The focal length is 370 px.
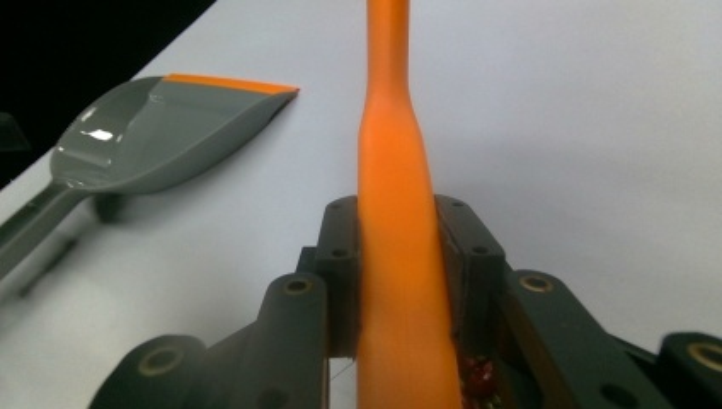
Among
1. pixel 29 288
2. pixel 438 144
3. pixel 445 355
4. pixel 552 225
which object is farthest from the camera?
pixel 29 288

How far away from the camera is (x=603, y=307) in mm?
137

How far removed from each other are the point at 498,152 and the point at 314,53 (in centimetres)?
19.4

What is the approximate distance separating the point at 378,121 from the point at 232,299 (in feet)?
0.458

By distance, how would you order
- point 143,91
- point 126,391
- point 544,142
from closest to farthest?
point 126,391 → point 544,142 → point 143,91

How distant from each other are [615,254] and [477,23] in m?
0.193

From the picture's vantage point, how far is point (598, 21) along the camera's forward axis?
22.7cm

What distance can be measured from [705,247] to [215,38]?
0.440 m

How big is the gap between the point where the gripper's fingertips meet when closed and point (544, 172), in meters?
0.106

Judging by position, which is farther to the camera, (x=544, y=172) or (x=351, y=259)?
(x=544, y=172)

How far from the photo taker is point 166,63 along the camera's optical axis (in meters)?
0.408

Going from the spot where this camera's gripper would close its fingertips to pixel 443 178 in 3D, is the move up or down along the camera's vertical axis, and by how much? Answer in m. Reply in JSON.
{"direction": "up", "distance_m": 0.022}

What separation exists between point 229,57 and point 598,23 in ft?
1.026

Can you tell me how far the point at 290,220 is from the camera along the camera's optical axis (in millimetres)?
213

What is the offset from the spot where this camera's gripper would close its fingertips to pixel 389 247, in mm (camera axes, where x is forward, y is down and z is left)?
(-24, 2, 2)

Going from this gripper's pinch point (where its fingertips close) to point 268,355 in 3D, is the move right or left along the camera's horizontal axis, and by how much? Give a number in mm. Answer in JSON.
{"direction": "left", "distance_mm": 22}

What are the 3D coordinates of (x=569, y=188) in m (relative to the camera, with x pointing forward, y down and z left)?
(0.169, -0.008, -0.097)

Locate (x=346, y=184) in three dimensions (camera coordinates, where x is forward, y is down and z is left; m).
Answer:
(0.216, -0.012, 0.007)

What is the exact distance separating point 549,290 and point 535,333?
0.014 metres

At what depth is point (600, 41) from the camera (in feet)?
0.710

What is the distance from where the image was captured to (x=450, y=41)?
264mm

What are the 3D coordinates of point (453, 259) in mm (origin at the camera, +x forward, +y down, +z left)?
(81, 12, -21)

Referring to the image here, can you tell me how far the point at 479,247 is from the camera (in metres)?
0.078

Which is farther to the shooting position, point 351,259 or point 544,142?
point 544,142

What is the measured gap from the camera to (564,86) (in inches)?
8.11

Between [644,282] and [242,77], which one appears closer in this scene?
[644,282]

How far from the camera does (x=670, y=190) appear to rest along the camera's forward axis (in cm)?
15.4
